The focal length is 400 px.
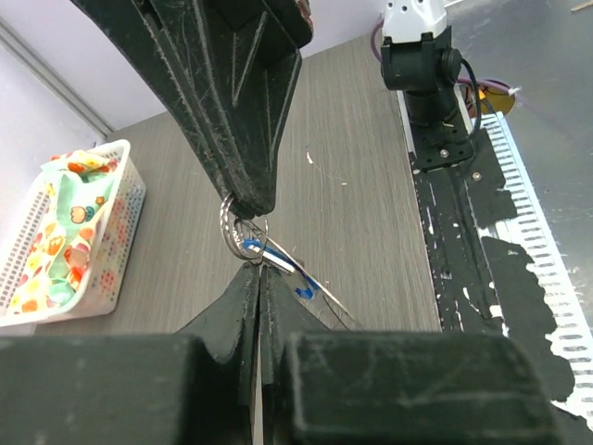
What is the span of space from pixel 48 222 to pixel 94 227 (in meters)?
0.240

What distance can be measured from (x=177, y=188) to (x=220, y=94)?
67.0cm

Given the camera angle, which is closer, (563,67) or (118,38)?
(118,38)

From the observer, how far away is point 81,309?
58.5cm

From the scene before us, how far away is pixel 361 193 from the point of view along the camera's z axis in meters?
0.587

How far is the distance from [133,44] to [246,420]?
0.120 metres

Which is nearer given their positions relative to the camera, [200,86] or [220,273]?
[200,86]

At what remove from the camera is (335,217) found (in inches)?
22.89

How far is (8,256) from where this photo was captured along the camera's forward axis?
70.5 cm

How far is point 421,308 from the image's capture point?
46.8cm

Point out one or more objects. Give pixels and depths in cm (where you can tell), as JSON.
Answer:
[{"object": "white plastic basket", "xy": [104, 269], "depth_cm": 62.4}, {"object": "small silver ring", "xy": [234, 227]}]

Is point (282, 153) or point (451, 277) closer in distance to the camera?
point (451, 277)

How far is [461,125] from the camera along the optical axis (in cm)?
56.8

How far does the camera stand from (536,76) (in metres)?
0.575

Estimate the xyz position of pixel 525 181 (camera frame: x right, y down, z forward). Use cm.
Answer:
(27.4, -4.9, 50.0)

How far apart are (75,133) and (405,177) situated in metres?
0.800

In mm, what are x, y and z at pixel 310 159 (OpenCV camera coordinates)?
(22, -103, 662)

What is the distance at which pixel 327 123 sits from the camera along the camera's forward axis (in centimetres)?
69.3
